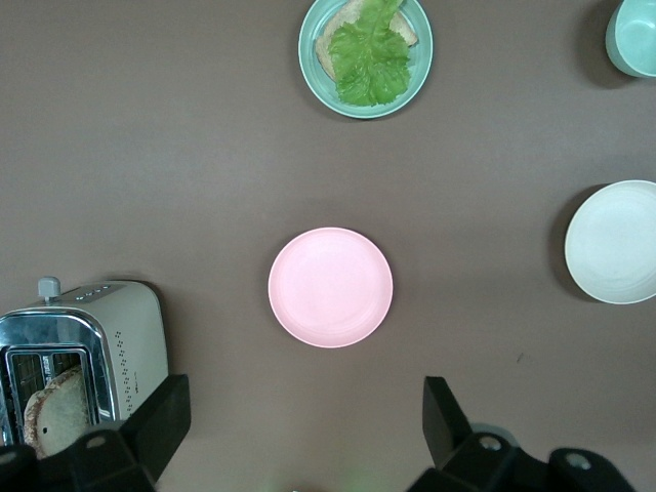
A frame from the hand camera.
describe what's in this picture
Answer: A top-down view of a grey-brown surface with a toaster holding bread, a pink plate, a white plate, a teal plate with bread and lettuce, part of a teal cup or bowl, and black gripper parts at the bottom edge.
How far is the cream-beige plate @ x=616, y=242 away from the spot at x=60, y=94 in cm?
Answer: 90.1 cm
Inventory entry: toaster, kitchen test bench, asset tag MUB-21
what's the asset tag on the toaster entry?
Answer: The toaster's asset tag is MUB-21.
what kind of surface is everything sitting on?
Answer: a plain grey-brown tabletop
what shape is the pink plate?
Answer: round
